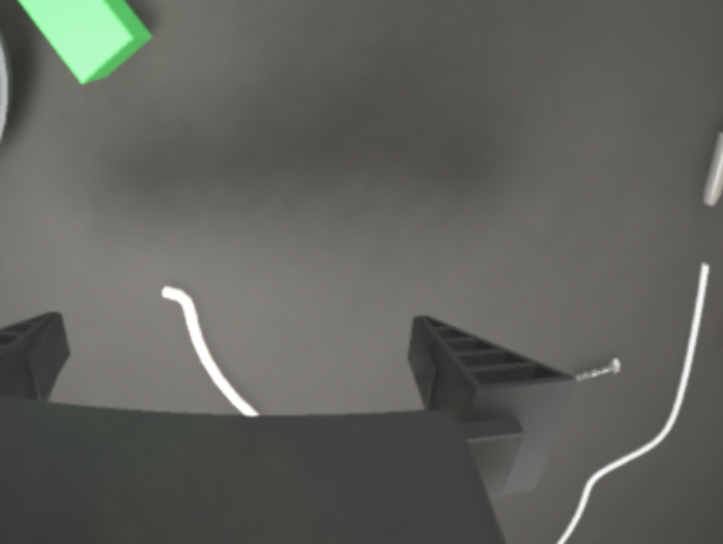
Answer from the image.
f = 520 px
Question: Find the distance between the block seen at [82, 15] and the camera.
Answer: 14.8 centimeters

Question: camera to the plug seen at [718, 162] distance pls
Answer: 23.2 centimeters

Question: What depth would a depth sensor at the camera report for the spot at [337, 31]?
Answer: 19.1 centimeters

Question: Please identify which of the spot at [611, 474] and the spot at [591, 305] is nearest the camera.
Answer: The spot at [591, 305]

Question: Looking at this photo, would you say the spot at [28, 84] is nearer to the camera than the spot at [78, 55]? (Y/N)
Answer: N

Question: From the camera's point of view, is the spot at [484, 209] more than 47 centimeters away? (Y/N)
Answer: N

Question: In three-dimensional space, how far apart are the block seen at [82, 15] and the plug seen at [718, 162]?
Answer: 30.9 centimeters

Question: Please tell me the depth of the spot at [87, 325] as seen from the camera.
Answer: 23.6 centimeters

